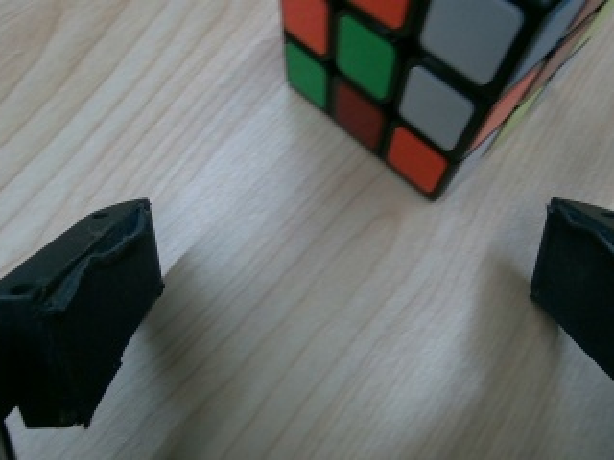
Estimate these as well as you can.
Which one's further back, the spot at pixel x=146, y=206 or the spot at pixel x=175, y=43?
the spot at pixel x=175, y=43
Measure the straight-line distance from the spot at pixel x=33, y=25 to the spot at pixel x=609, y=188. Roughly is fine.
18 cm
Where along the depth axis is the spot at pixel x=233, y=357, counting from the camera? Roughly is fine.
9 cm
Which one's further back, the spot at pixel x=33, y=25 or the spot at pixel x=258, y=355?
the spot at pixel x=33, y=25
For this image, determine the depth of the spot at pixel x=545, y=367. Roughly is fine.
9 cm
The spot at pixel x=609, y=188 is how far from the camera? Roughly is fine.
11 cm
how far apart the spot at pixel x=146, y=206 and the spot at pixel x=175, y=43
Roughly is fine.
7 cm
What's the spatial distance between the spot at pixel x=233, y=357 and the spot at pixel x=545, y=367? Roughly is fine.
7 cm
